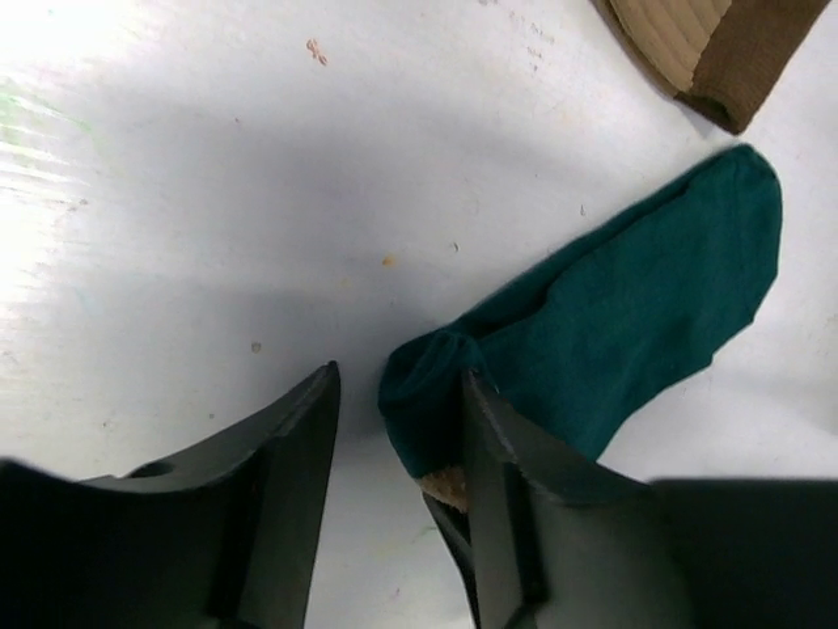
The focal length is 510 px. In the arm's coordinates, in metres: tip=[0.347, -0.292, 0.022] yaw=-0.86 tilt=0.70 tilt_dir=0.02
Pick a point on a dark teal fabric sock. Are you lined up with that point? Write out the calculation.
Dark teal fabric sock: pixel (630, 308)
Where the gripper would land if lowered straight down: (394, 376)
Gap right in the picture ≈ 0.094 m
Gap up in the picture ≈ 0.007 m
Picture right, in the arm's axes = (cos(yaw), sin(yaw)) = (cos(-0.86), sin(-0.86)) = (0.652, -0.758)
Picture up, in the arm's axes = (-sin(yaw), cos(yaw)) = (0.758, 0.652)
Move = gap right * picture right + gap up * picture up = 0.094 * (0.652, -0.758) + 0.007 * (0.758, 0.652) = (0.067, -0.067) m
Goal = tip + move = (0.347, -0.292) + (0.067, -0.067) = (0.414, -0.359) m
Length of the move = sqrt(0.067^2 + (-0.067)^2) = 0.095 m
Lined up (within 0.02 m)? 0.095 >= 0.02, so no
